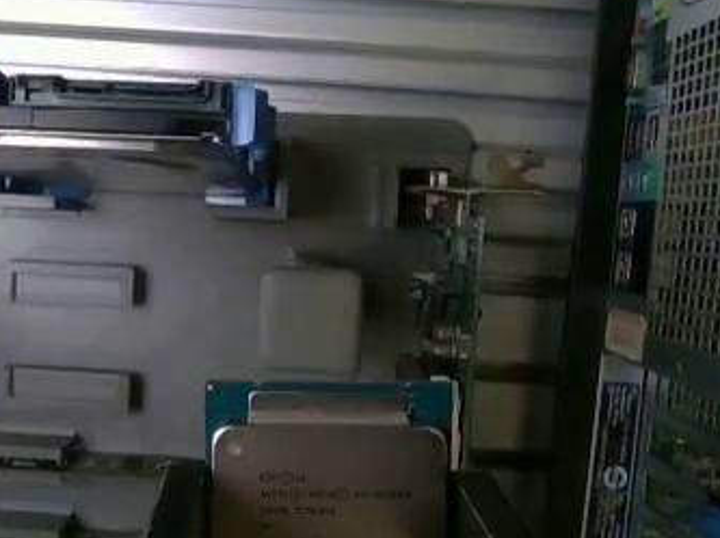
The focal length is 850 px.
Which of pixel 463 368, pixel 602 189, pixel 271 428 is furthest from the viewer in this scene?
pixel 602 189

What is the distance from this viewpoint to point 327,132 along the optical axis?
0.375 meters

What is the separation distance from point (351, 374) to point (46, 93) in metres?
0.114

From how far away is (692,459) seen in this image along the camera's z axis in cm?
34.1

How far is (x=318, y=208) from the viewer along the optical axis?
37.4cm

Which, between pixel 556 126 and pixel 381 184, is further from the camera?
pixel 556 126

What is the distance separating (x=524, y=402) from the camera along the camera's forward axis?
0.390 metres

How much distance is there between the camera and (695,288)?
29.8 centimetres

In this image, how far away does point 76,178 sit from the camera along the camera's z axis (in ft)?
1.068

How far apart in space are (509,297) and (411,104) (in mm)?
96

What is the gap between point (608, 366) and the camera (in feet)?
1.226

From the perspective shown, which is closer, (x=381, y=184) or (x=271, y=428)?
(x=271, y=428)

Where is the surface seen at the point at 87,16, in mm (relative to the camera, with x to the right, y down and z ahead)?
(-123, -115, 371)

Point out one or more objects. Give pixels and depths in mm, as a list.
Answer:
- small flat silvery cpu [329,523]: 136 mm

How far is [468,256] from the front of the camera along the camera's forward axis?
0.310m

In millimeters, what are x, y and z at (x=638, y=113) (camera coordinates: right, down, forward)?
(111, -63, 357)

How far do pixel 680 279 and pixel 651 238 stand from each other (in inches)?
1.16
